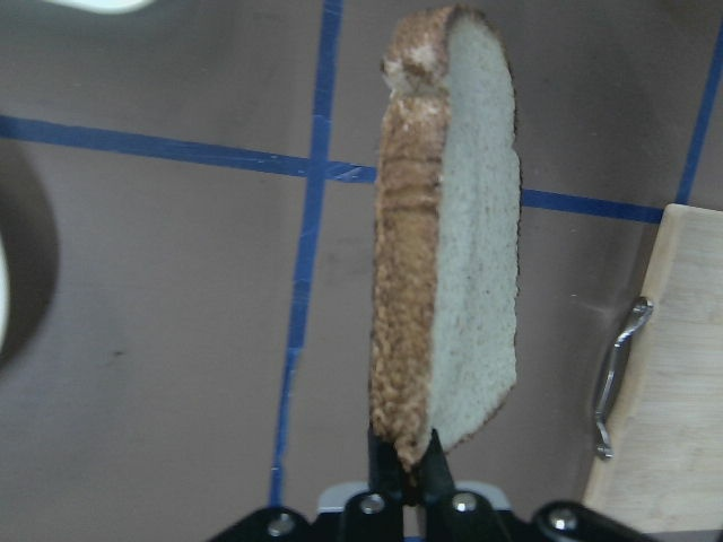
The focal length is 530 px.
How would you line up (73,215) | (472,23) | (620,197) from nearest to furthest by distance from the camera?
1. (472,23)
2. (73,215)
3. (620,197)

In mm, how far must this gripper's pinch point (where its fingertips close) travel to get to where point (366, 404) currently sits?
162

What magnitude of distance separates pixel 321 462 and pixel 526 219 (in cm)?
19.3

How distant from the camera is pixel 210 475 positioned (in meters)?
0.307

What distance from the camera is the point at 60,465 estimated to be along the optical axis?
0.935 ft

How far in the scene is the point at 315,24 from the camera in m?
0.259

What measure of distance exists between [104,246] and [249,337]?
0.087m

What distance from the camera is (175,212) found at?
0.874 feet

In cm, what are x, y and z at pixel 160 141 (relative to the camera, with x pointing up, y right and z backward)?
(6.3, -9.9, -25.6)

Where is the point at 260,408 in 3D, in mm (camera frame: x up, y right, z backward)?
(-79, -60, -304)

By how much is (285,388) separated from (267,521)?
0.203 metres

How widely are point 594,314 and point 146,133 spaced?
28.7cm

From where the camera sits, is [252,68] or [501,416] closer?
[252,68]

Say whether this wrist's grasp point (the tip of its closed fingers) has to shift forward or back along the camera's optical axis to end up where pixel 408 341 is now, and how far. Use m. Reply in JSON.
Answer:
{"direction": "back", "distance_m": 0.035}

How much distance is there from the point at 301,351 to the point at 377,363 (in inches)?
6.96

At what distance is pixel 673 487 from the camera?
1.246 feet

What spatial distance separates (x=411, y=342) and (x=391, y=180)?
0.128ft

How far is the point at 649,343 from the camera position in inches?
13.51

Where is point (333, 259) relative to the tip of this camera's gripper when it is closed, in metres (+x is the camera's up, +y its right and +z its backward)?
(0.064, -0.028, -0.132)

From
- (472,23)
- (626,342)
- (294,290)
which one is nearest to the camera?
(472,23)

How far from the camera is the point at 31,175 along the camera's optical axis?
0.809 feet

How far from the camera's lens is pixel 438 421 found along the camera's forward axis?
139 mm

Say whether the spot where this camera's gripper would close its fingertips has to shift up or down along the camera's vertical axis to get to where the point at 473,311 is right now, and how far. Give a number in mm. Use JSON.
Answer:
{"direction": "up", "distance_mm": 47}

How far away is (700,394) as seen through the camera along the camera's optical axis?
36.4 centimetres

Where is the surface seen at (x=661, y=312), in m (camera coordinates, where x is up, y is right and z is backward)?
(-0.027, 0.192, -0.338)

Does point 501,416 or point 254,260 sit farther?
point 501,416
